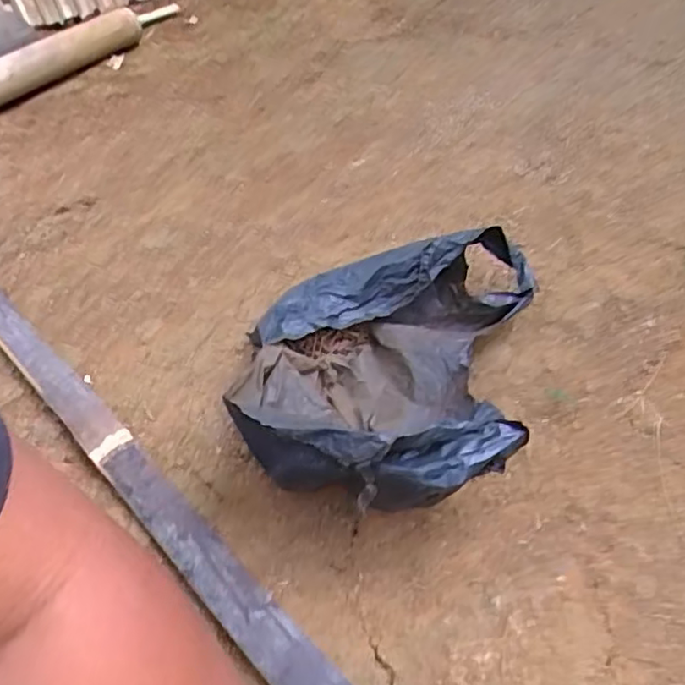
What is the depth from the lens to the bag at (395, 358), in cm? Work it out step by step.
Edge pixels: (237, 427), (528, 429)
Actual span parallel to the image plane ≈ 23.4 cm
Span in the image = √((528 - 237)² + (429 - 427)²) = 291 px
Focal length ≈ 650 px
Distance from the camera = focal length × actual span / span in the image = 650 × 23.4 / 291 = 52.3 cm
